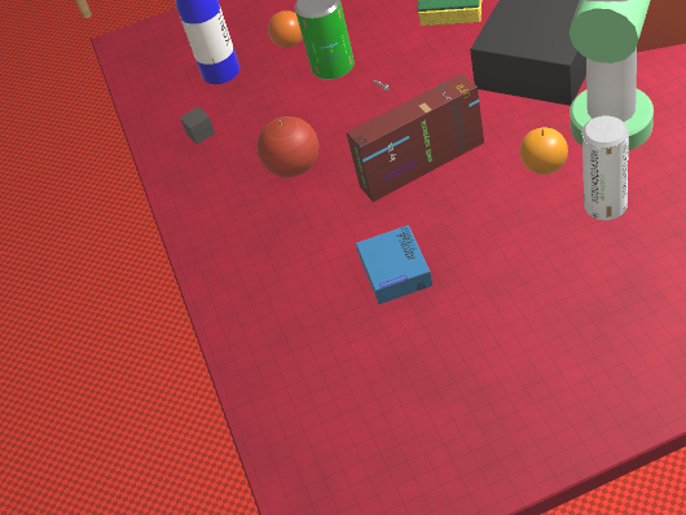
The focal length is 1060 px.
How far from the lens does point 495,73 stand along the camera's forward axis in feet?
4.805

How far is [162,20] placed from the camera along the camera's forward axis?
175.6 centimetres

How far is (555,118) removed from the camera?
1.438m

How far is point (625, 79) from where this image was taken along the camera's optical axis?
1307 millimetres

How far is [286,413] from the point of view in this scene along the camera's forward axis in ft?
3.975

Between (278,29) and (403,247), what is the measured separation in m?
0.484

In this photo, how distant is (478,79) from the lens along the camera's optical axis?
1.489 m

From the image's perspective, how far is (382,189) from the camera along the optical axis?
1391 millimetres

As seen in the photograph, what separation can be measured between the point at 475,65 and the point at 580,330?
0.447 metres

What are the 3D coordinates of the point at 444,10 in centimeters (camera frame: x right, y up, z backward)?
(15.4, 37.3, -159.3)

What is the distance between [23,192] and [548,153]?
1769 mm

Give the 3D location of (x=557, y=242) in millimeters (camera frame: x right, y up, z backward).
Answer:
(263, 18, -1297)

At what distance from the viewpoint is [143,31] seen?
1745 mm

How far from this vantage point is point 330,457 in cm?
116.4

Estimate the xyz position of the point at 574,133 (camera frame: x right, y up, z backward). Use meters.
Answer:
(0.306, 0.164, -1.395)
